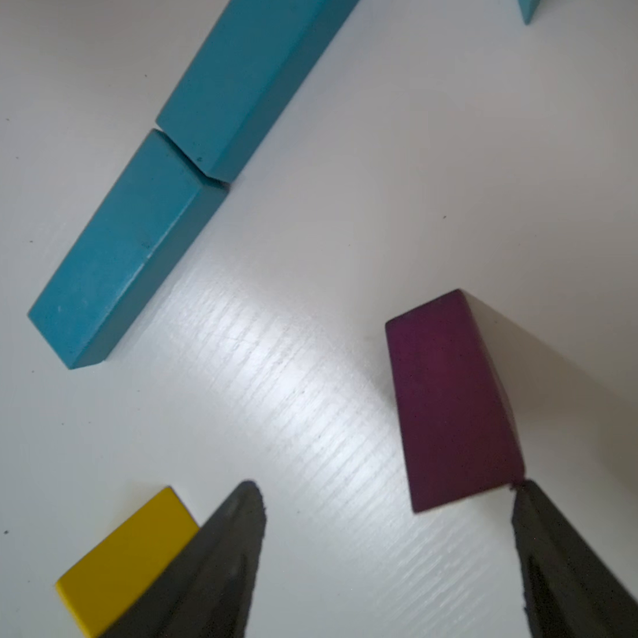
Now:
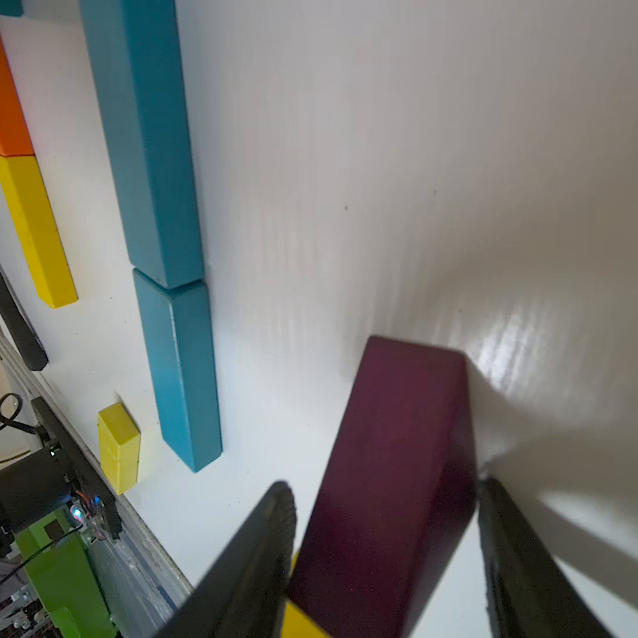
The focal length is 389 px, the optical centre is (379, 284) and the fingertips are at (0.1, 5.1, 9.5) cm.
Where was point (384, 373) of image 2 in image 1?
[421, 343]
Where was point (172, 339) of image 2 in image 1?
[167, 227]
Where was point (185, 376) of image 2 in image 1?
[147, 266]
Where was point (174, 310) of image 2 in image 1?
[193, 200]
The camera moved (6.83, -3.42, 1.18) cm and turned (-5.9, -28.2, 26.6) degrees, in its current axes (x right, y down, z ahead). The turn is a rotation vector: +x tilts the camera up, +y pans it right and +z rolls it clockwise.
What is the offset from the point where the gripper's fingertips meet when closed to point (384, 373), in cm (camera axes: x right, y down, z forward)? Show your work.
Same point in image 1: (421, 343)
Lens distortion: small
Corrected for the turn = (421, 343) rotated by (5.9, 28.2, -26.6) degrees = (655, 230)
Disparity in x = 655 - 384 = 271 px
Pixels from centre = 655 - 379 = 276 px
Depth = (focal length * move right - pixels from centre * move ahead) / disparity = (389 * 6.83 - 276 * 1.18) / 271 = (2656.87 - 325.68) / 271 = 2331.19 / 271 = 8.6 cm
Right of the camera ~ 0.1 cm
Down from the camera ~ 1.8 cm
Offset = (right, down, depth) - fingertips = (0.1, 1.8, 8.6) - (0.1, 5.1, 9.5) = (0.0, -3.3, -0.9) cm
Would closing now pinch that exact spot? no
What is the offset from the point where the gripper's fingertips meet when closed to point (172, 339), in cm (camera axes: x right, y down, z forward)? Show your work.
Same point in image 1: (167, 227)
Lens distortion: small
Corrected for the turn = (167, 227) rotated by (5.9, 28.2, -26.6) degrees = (359, 245)
Disparity in x = 359 - 172 = 187 px
Pixels from centre = 359 - 379 = -20 px
Depth = (focal length * move right - pixels from centre * move ahead) / disparity = (389 * 6.83 - (-20) * 1.18) / 187 = (2656.87 - (-23.6)) / 187 = 2680.47 / 187 = 14.3 cm
Right of the camera = (x - centre x) * depth / focal length = (172 - 379) * 14.3 / 389 = -7.6 cm
Down from the camera = (y - centre y) * depth / focal length = (339 - 284) * 14.3 / 389 = 2.0 cm
Offset = (right, down, depth) - fingertips = (-7.6, 2.0, 14.3) - (0.1, 5.1, 9.5) = (-7.7, -3.1, 4.8) cm
Would closing now pinch that exact spot? no
